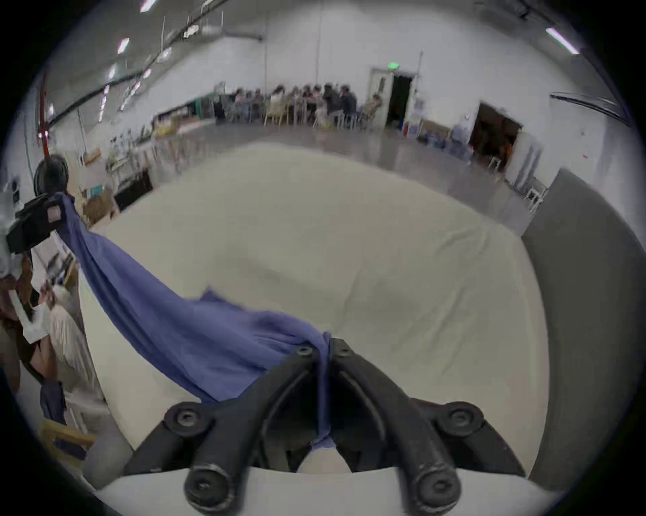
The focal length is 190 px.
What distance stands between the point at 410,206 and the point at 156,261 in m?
0.950

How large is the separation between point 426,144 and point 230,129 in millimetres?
5845

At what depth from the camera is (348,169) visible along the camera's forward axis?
93.5 centimetres

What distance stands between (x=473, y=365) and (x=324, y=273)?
0.437m

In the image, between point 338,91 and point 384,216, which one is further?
point 338,91

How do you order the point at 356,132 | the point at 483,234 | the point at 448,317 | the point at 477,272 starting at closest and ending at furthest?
the point at 448,317 → the point at 477,272 → the point at 483,234 → the point at 356,132

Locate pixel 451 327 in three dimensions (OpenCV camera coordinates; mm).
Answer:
(311, 168, 375)

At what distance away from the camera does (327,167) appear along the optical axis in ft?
3.055

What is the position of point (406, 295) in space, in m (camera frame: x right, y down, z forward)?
(0.207, 0.091, 0.436)

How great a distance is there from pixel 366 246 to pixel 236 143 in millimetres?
3873

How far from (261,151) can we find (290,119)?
15.326 feet

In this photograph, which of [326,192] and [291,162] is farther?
[291,162]

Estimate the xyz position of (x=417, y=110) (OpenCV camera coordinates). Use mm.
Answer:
(2860, -4483, 4160)

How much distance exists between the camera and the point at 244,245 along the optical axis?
1.695ft

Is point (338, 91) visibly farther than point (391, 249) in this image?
Yes

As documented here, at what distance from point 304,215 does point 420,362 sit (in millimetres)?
536

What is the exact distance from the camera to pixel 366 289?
0.443 metres

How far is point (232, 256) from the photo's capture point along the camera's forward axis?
0.487 m

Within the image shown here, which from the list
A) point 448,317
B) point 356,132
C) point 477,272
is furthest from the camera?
point 356,132

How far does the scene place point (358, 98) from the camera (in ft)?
15.952

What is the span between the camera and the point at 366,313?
400 millimetres

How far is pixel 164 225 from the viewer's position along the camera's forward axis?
0.568 metres

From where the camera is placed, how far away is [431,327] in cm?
37.7
